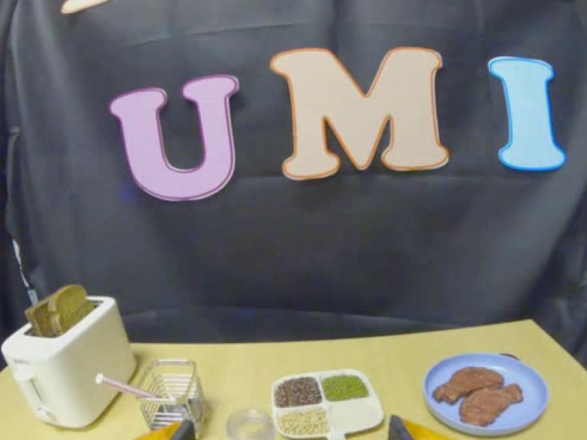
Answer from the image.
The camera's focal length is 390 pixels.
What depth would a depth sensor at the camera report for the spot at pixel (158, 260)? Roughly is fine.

873 mm.

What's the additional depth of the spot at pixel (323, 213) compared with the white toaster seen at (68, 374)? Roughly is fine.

400 mm.

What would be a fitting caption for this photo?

A gripper's view of a tabletop set with kitchen items and food in front of a black backdrop with colourful letters.

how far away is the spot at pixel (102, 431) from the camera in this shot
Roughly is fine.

447 mm.

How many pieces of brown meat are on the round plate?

Two pieces.

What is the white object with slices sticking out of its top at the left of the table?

It is a toaster with slices of brown bread in it.

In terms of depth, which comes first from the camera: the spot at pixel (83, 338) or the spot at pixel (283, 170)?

The spot at pixel (83, 338).

